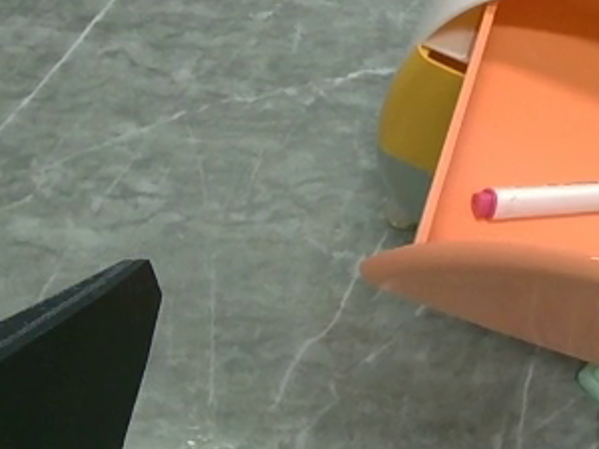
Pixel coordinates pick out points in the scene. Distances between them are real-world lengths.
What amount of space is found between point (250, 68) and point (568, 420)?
12.10 inches

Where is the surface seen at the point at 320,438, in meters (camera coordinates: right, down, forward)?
(0.013, 0.118, 0.439)

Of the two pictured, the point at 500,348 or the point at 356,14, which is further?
the point at 356,14

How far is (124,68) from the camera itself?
0.523m

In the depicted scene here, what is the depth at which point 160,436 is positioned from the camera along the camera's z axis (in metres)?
0.428

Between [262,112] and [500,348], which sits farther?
[262,112]

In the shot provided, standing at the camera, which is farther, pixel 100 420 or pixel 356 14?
pixel 356 14

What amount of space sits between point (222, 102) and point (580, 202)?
0.277 m

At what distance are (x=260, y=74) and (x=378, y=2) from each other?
0.116 m

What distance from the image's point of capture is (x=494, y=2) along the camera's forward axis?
319 mm

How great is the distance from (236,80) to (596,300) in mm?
337

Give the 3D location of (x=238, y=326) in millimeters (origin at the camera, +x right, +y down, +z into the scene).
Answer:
(-33, 58, 460)

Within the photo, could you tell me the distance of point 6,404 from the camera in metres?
0.102

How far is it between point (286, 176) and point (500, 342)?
17.1 cm

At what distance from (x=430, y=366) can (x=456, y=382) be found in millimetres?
18

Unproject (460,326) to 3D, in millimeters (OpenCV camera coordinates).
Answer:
(100, 63, 478)

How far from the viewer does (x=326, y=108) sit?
533 millimetres

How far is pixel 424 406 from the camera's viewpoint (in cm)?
45.4

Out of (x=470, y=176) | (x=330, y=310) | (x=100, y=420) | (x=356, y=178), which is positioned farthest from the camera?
(x=356, y=178)

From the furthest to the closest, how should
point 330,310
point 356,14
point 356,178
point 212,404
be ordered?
point 356,14 → point 356,178 → point 330,310 → point 212,404

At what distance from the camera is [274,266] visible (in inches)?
18.84

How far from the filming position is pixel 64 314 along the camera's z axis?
0.391ft

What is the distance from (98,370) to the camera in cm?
12.9
